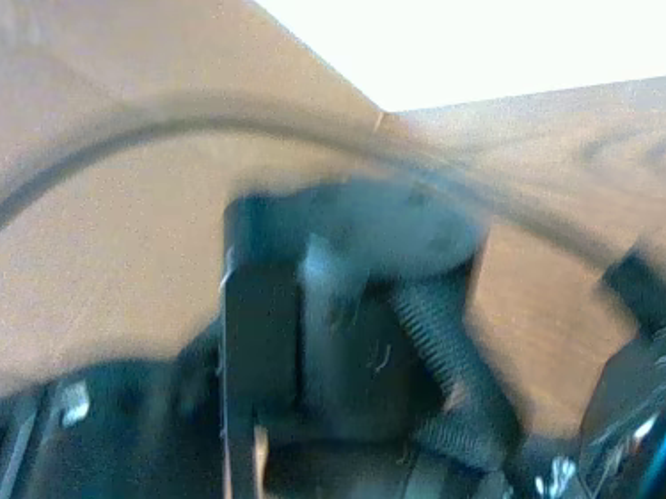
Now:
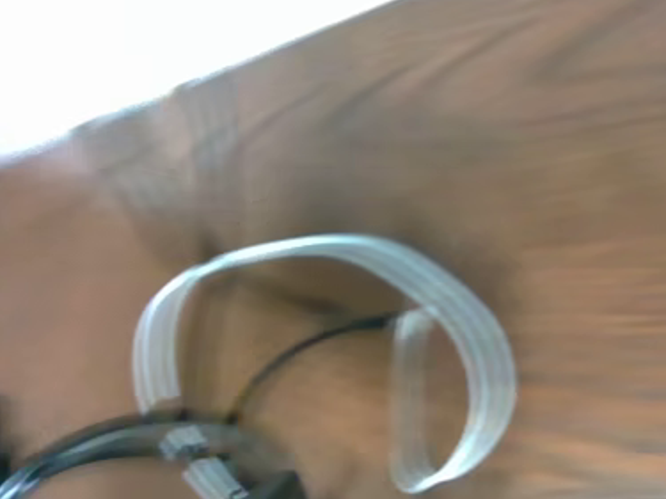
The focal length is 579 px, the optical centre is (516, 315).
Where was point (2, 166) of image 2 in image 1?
[382, 116]
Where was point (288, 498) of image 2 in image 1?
on the gripper
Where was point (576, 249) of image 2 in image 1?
out of view
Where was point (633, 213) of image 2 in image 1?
out of view
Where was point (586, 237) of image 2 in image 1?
out of view
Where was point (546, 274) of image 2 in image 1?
out of view
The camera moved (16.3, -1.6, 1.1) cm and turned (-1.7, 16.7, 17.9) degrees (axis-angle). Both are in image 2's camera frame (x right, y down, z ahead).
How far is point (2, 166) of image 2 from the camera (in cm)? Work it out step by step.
Same point in image 1: (382, 116)
Lens distortion: too large to triangulate
Depth by eye ≈ 83.3 cm
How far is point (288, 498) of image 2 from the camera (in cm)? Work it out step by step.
Same point in image 1: it moves with the camera, so can't triangulate
Depth by eye ≈ 9.0 cm
